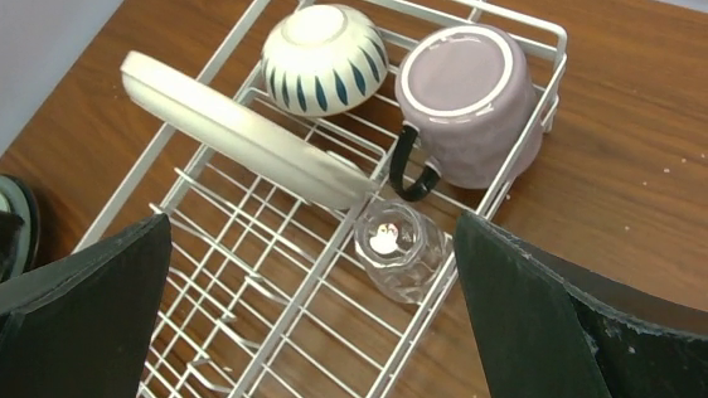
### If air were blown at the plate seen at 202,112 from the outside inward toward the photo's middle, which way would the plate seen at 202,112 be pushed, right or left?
right

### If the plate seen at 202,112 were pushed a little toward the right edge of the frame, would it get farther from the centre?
no

